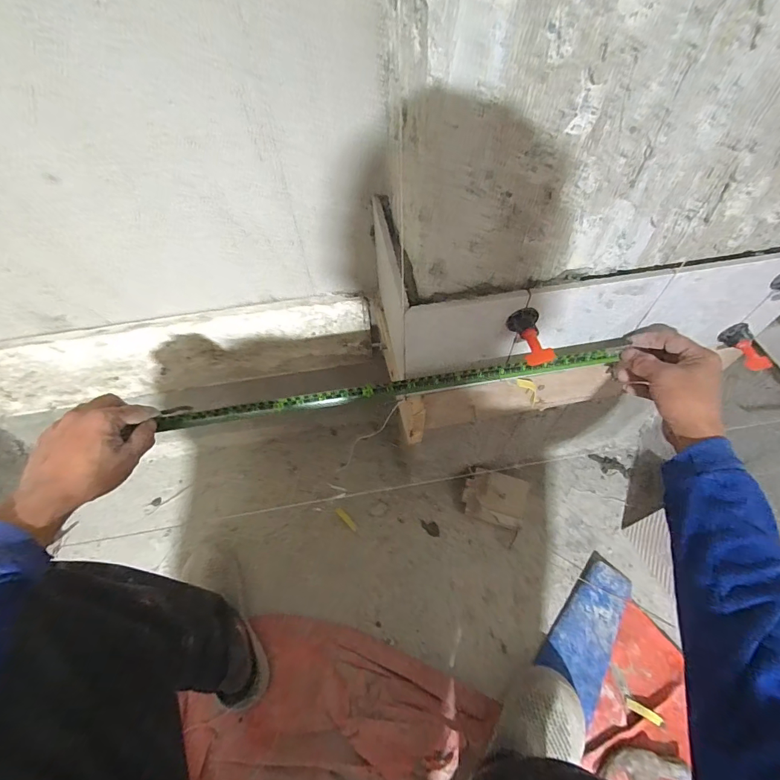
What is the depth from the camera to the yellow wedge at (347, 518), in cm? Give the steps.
Edge pixels: (337, 508), (356, 531)
Real span across the line of sight ≈ 5.8 cm
Span in pixels = √((356 − 337)² + (531 − 508)²) = 30 px
Focal length ≈ 400 px
Depth = focal length × real span ÷ span in pixels = 400 × 5.8 ÷ 30 = 77.3 cm
